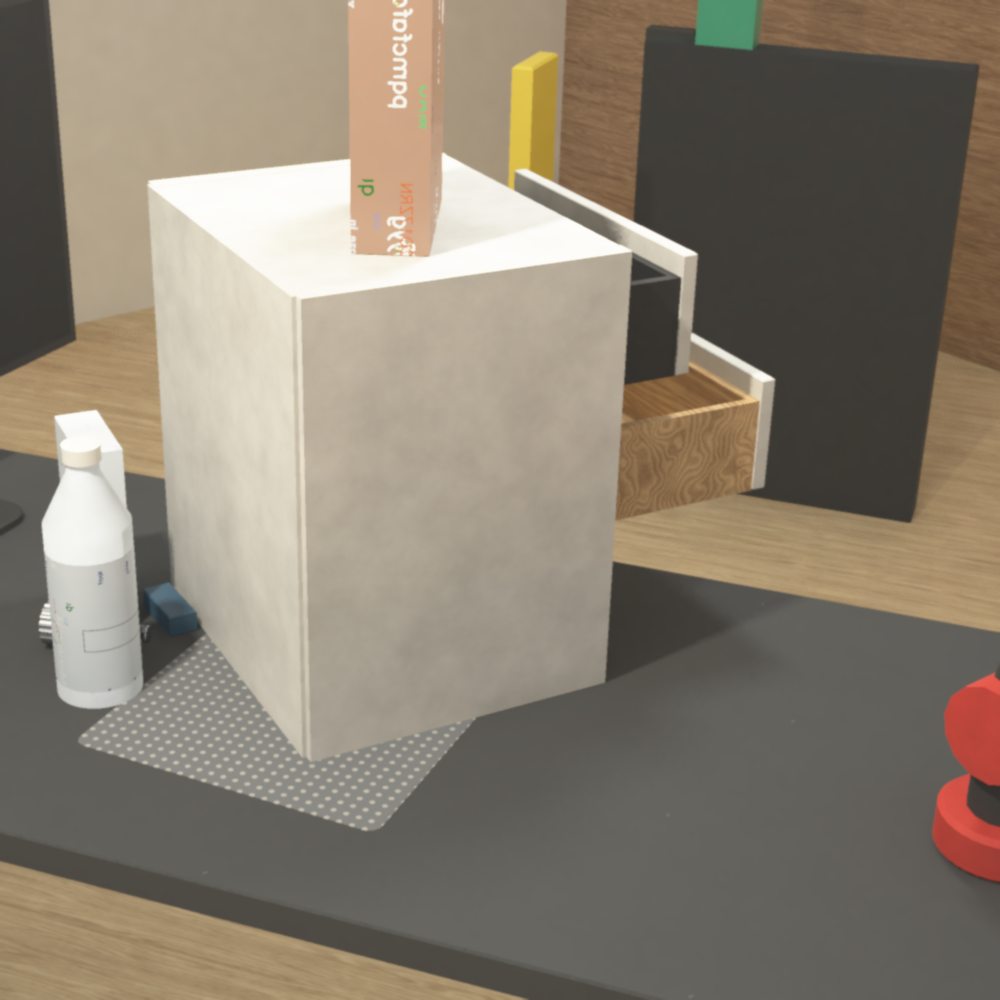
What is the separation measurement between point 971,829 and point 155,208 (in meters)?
0.79

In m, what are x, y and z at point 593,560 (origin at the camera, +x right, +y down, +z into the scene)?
(0.075, 0.049, 1.406)

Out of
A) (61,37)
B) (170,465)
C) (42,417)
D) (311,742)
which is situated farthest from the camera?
(61,37)

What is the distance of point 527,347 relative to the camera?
129.3cm

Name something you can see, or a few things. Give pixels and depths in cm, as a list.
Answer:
- bottle (91, 584): 136.0 cm

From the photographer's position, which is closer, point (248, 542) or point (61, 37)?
point (248, 542)

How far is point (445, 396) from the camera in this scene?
1275 millimetres

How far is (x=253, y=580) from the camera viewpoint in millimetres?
1379

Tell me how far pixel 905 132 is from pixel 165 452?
2109mm

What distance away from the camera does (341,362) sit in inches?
48.10

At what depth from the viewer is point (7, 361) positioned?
1756mm

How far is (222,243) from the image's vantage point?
4.252 feet

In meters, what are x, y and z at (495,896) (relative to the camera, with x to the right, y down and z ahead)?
(-0.003, 0.273, 1.209)

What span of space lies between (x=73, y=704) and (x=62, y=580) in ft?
0.37

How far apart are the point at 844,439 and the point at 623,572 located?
77.96 inches

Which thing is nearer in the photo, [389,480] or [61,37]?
[389,480]

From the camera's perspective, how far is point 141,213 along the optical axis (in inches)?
176.58

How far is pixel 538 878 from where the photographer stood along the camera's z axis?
1.23 meters
